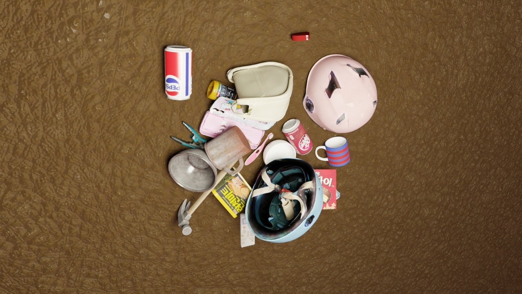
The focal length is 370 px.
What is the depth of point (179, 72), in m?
0.952
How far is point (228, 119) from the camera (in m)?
1.080
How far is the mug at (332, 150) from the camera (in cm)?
128.6
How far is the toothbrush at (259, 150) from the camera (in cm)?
119.8
